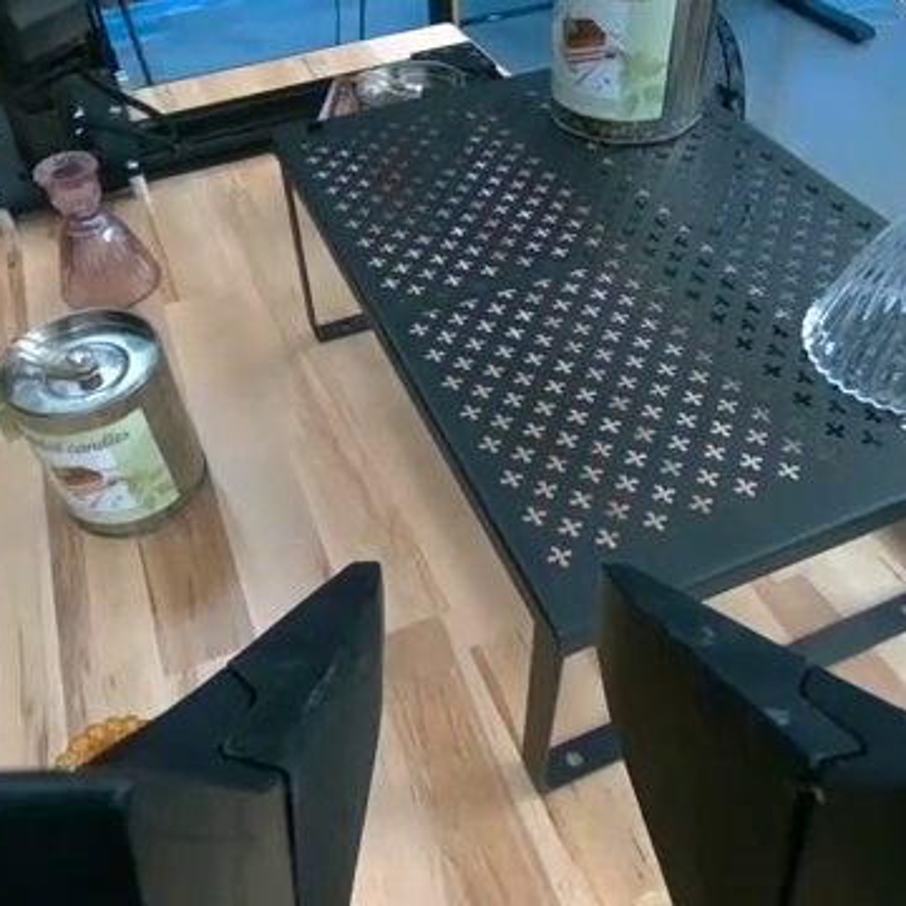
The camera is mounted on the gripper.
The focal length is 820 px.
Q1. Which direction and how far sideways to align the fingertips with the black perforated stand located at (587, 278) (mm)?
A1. 53 millimetres right

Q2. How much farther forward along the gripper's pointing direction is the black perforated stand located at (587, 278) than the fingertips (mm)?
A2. 230 millimetres

